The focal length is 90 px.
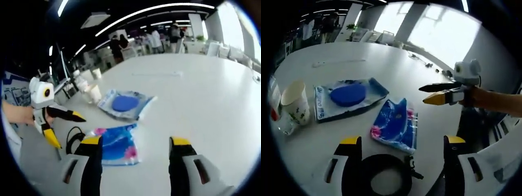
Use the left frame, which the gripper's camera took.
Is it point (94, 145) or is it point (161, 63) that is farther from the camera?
point (161, 63)

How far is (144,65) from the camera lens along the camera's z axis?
24.78 inches

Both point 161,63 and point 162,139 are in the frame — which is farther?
point 161,63

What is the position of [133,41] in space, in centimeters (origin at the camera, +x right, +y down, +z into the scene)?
(-4.1, -238.5, 295.8)

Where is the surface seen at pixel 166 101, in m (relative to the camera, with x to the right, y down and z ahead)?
(0.102, 0.006, 0.262)

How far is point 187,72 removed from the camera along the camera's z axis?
37.6cm

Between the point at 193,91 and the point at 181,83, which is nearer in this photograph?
the point at 193,91

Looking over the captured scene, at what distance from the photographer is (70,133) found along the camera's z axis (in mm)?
260

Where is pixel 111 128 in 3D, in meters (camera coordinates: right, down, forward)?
(-0.067, 0.084, 0.232)

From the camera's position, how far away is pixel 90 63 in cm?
416.1

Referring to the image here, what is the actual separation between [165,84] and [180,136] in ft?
0.772

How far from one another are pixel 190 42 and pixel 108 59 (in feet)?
13.086

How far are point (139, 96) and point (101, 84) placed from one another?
378 millimetres

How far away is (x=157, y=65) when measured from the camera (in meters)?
0.562

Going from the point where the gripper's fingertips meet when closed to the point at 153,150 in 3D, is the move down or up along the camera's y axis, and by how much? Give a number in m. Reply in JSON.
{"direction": "down", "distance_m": 0.051}

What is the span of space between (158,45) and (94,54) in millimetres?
3621

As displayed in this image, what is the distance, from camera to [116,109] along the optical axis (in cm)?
28.5

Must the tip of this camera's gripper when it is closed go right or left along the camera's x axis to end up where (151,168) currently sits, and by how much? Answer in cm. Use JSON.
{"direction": "right", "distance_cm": 2.2}

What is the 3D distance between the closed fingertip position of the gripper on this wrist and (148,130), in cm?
7.9

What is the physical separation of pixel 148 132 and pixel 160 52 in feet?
9.250

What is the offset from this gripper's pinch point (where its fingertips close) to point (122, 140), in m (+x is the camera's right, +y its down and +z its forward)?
(-0.036, 0.031, 0.038)

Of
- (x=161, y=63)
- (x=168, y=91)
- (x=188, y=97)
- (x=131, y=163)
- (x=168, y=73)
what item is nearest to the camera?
(x=131, y=163)

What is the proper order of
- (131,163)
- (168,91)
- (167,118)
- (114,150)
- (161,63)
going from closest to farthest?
(131,163) < (114,150) < (167,118) < (168,91) < (161,63)

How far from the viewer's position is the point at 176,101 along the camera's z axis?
247 millimetres

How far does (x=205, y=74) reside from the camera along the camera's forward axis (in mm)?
320

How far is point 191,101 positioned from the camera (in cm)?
22.7

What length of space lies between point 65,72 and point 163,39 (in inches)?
123.21
